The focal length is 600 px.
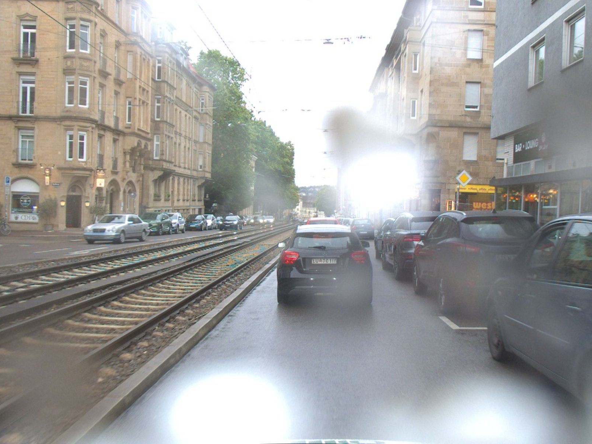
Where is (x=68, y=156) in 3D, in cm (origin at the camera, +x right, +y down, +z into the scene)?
(-1529, -420, 4036)

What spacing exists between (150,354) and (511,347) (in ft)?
13.3

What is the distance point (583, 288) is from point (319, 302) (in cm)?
620

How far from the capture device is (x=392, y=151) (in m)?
56.1

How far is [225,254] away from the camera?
78.9 feet

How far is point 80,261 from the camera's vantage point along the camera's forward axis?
18.6m

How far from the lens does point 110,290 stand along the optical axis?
1243cm

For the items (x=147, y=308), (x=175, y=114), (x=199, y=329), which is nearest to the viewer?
(x=199, y=329)

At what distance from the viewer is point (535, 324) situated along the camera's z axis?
5397 mm

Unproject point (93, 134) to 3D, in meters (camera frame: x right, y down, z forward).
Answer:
(-14.06, -5.77, 41.71)

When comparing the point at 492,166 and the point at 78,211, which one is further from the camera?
the point at 78,211

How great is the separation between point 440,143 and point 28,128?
27.6 metres

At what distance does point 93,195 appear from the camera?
42324mm

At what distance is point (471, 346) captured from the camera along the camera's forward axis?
7332 millimetres

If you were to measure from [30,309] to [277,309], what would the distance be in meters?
3.96

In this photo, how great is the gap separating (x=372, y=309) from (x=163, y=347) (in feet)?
13.7

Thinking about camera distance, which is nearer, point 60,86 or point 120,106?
point 60,86

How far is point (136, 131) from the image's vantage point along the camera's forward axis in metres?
48.3

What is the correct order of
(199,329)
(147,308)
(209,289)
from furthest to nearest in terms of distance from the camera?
1. (209,289)
2. (147,308)
3. (199,329)

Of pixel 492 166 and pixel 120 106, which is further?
pixel 120 106

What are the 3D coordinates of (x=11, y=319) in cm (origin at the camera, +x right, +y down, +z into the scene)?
(-405, 133, 859)

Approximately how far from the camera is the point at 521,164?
21252mm

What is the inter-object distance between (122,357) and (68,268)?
407 inches
